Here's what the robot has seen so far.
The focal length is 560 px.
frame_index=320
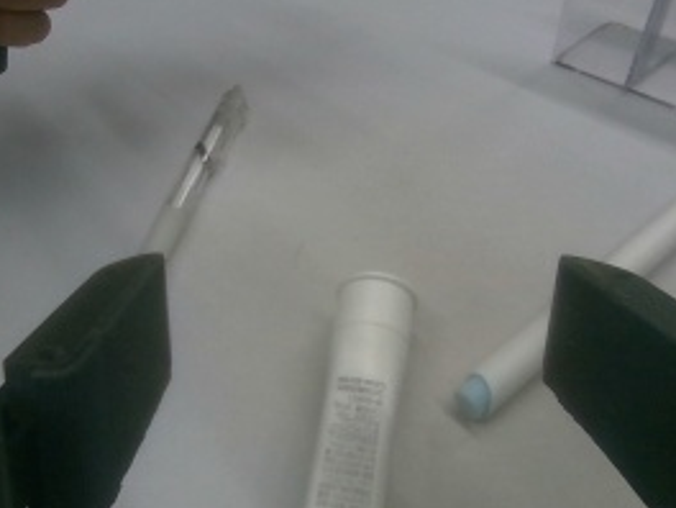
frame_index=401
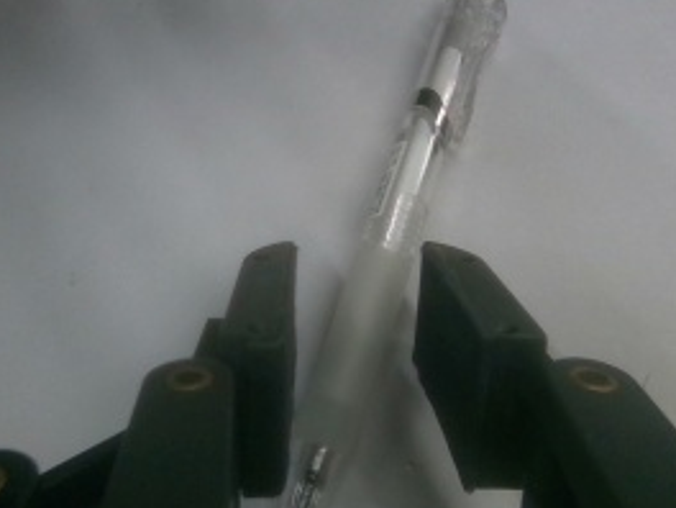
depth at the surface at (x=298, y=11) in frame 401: 5.9 inches
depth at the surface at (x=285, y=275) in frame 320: 8.3 inches
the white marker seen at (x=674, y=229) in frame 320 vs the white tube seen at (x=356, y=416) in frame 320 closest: The white tube
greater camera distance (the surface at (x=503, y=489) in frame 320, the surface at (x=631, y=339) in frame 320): The surface at (x=503, y=489) in frame 320
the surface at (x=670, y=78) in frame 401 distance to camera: 5.8 inches
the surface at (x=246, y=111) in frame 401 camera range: 5.3 inches
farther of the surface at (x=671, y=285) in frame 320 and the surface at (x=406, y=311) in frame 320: The surface at (x=671, y=285) in frame 320
